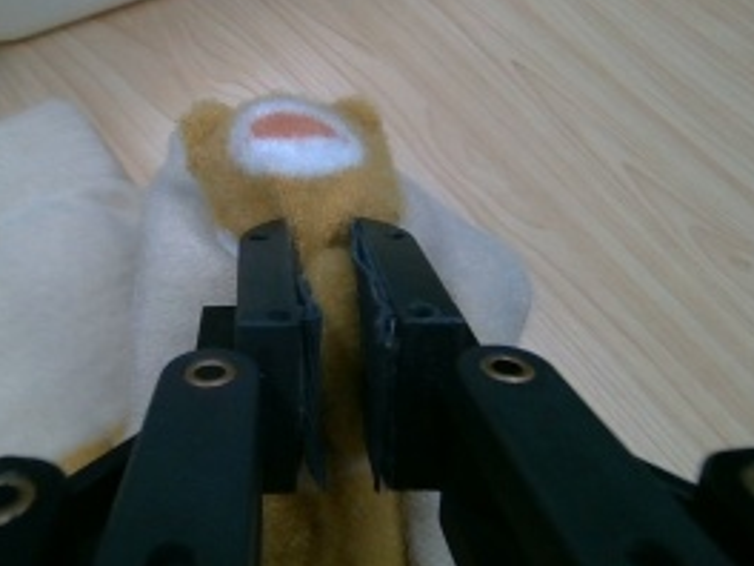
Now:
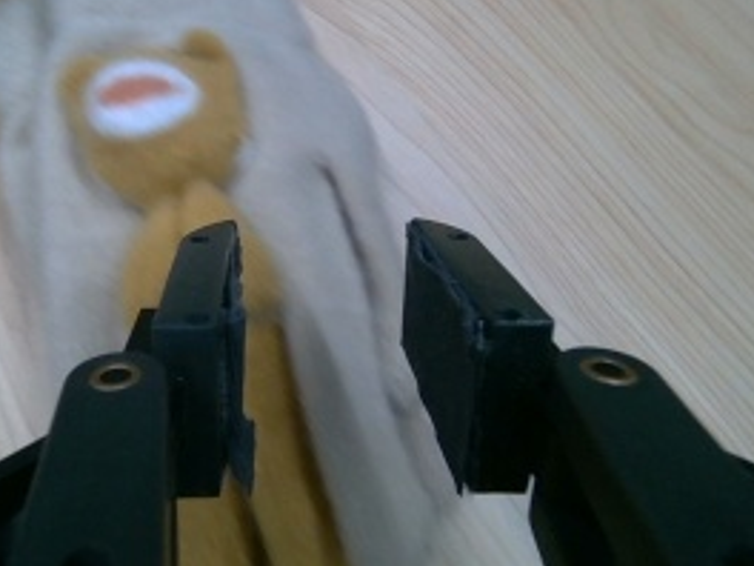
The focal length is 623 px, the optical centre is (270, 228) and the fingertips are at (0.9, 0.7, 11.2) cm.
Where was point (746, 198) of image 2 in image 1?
[535, 277]
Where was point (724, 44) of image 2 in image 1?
[519, 155]
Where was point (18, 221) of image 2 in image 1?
out of view
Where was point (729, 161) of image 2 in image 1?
[522, 248]
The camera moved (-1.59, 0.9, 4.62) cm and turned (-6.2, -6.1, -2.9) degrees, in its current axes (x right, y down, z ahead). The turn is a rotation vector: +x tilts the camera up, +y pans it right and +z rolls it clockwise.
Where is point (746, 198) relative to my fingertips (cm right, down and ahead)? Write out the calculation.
Match in image 1: (535, 277)
Lens distortion: small
Without the rotation = (535, 277) rotated by (6.2, 6.1, 2.9) degrees = (615, 226)
Shift in x = 615 − 746 = -131 px
Pixels from centre = 615 − 270 = 345 px
Depth = (focal length × move right − pixels from centre × move ahead) / shift = (623 × (-1.59) − 345 × 4.62) / (-131) = (-990.57 − 1593.9) / (-131) = -2584.47 / (-131) = 19.7 cm
Right of the camera ≈ 15.2 cm
Down from the camera ≈ -0.9 cm
From the fingertips = (right, down, depth) − fingertips = (15.2, -0.9, 19.7) − (0.9, 0.7, 11.2) = (14.3, -1.6, 8.5) cm
Between the fingers? no
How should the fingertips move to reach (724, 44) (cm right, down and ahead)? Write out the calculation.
Match in image 1: (519, 155)
Lens distortion: small
Without the rotation = (519, 155) rotated by (6.2, 6.1, 2.9) degrees = (611, 95)
Shift in x = 611 − 724 = -113 px
Pixels from centre = 611 − 270 = 341 px
Depth = (focal length × move right − pixels from centre × move ahead) / shift = (623 × (-1.59) − 341 × 4.62) / (-113) = (-990.57 − 1575.42) / (-113) = -2565.99 / (-113) = 22.7 cm
Right of the camera ≈ 16.7 cm
Down from the camera ≈ -6.8 cm
From the fingertips = (right, down, depth) − fingertips = (16.7, -6.8, 22.7) − (0.9, 0.7, 11.2) = (15.8, -7.5, 11.5) cm
Between the fingers? no
